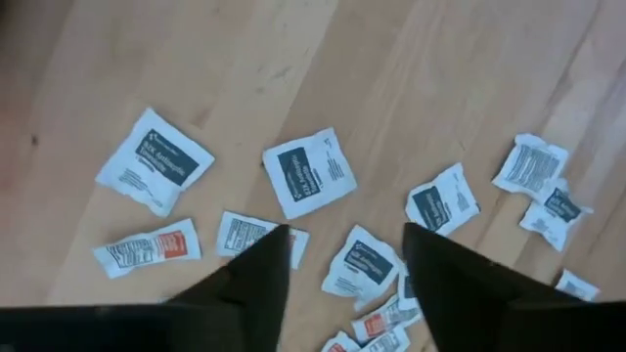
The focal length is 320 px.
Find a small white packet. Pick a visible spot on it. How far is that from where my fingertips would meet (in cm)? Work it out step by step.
Where the fingertips would meet: at (345, 234), depth ~ 11.0 cm
Small white packet: at (311, 177), depth ~ 22.6 cm
Ahead = object depth - fingertip depth = 22.6 - 11.0 = 11.6 cm
Right of the fingertips ~ -1.3 cm
Down from the fingertips ~ -2.0 cm
Straight-line distance = sqrt(ahead**2 + right**2 + down**2) = sqrt(11.6**2 + (-1.3)**2 + (-2.0)**2) = 11.8 cm
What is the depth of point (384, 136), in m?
0.233
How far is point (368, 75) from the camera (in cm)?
22.3
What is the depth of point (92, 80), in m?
0.191
